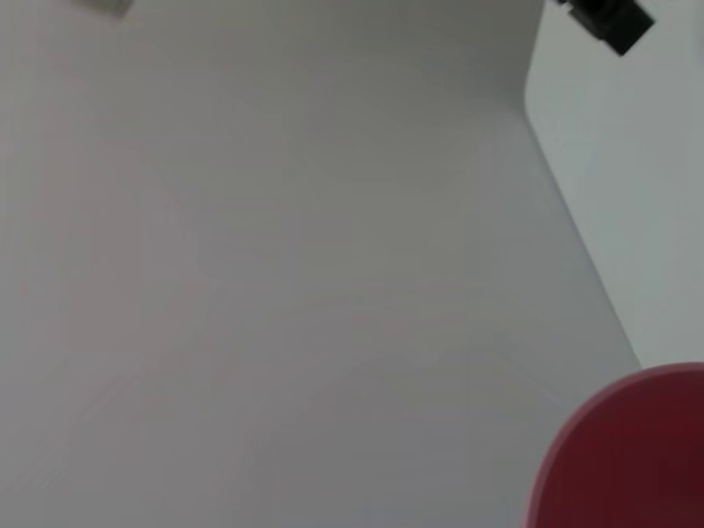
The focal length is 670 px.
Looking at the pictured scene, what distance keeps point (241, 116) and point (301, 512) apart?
1.387ft

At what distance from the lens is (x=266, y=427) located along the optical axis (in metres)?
0.483

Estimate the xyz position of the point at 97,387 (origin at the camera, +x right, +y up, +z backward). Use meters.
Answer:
(-0.180, -0.088, -0.493)

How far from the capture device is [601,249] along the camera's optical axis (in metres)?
0.581

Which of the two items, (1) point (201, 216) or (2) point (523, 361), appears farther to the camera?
(1) point (201, 216)

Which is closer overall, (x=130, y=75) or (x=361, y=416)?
(x=361, y=416)

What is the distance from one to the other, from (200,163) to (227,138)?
0.151 feet

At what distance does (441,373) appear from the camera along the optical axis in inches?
20.60

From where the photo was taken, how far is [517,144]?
71.3 centimetres

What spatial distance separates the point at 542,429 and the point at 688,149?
21.9cm

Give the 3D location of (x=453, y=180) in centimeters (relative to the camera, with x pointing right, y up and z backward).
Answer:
(10.9, 8.6, -67.0)

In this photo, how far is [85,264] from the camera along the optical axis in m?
0.566

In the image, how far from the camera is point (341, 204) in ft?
2.092

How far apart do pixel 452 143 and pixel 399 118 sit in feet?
0.218

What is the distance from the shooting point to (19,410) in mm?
478

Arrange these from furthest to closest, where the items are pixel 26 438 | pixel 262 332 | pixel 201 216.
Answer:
1. pixel 201 216
2. pixel 262 332
3. pixel 26 438

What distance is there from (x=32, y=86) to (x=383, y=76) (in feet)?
1.247

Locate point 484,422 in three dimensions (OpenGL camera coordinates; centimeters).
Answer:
(10.4, -11.6, -49.9)

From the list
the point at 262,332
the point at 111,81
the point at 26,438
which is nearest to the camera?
the point at 26,438

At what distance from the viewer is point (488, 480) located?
47.1cm

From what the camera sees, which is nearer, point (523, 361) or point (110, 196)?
point (523, 361)

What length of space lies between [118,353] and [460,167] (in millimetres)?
376

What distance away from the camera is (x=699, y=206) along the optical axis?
42.8cm
